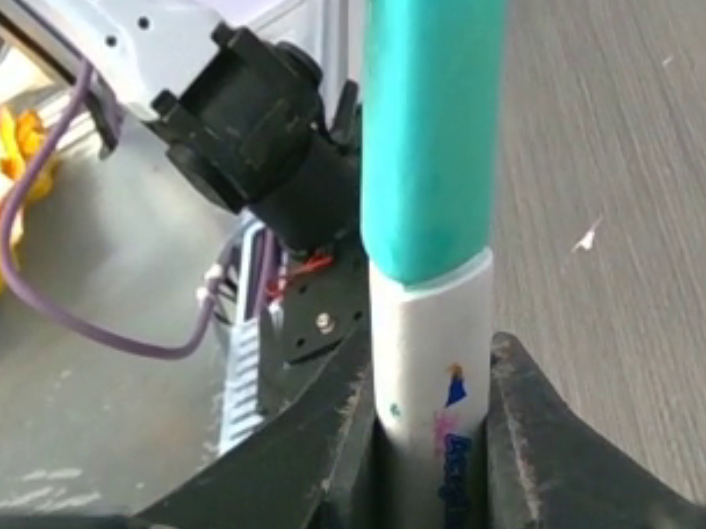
Estimate the real-world distance between pixel (323, 63) and pixel (472, 377). Answer in inches. Digits only.

27.0

whats closer to the camera pixel (614, 288) or pixel (323, 63)

pixel (614, 288)

Estimate how far from the lens pixel (472, 377) is. Answer in inches. Digits only.

4.1

Which one is more distant from the lens: pixel (182, 52) or pixel (523, 493)?

pixel (182, 52)

What depth would a depth sensor at the camera report for pixel (674, 126)? Answer in inches. Digits only.

20.1

Depth of pixel (584, 221) from the viewer? Answer in inches. Digits only.

20.1

How far is pixel (584, 221) located from pixel (674, 126)? Answer in inches. Digits only.

2.7

If I drew a straight line from pixel (523, 493) to pixel (182, 52), how long would it be? Answer in inches. Digits only.

18.1

